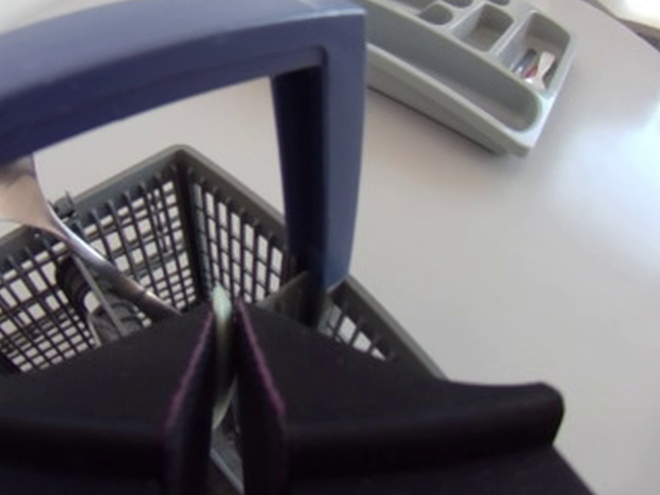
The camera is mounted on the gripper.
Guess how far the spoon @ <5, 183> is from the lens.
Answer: The camera is 5 in from the spoon @ <5, 183>.
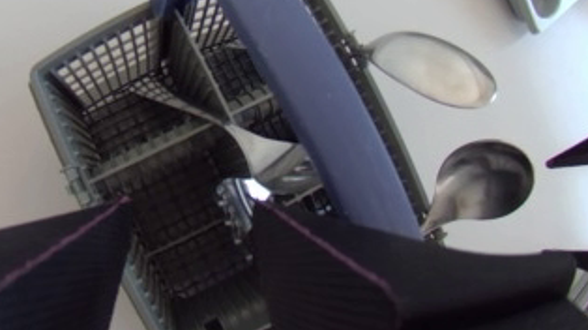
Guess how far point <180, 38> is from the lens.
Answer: The camera is 8 in from point <180, 38>.
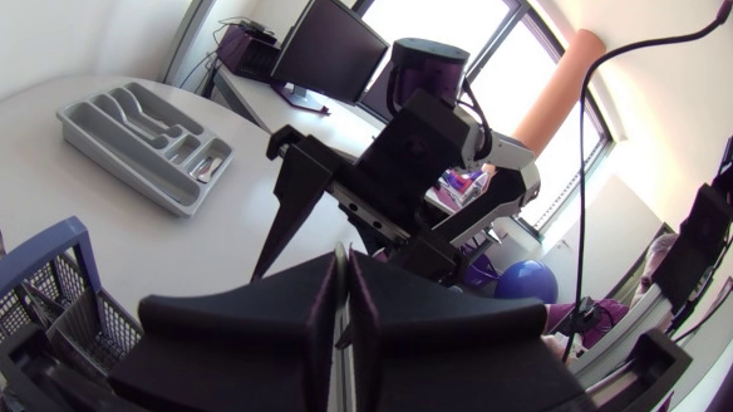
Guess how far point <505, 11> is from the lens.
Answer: The camera is 75 in from point <505, 11>.
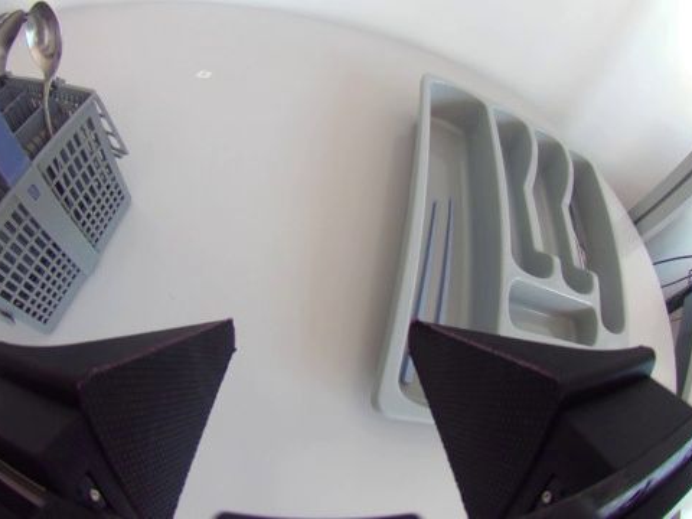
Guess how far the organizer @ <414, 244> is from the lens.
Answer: The camera is 9 in from the organizer @ <414, 244>.
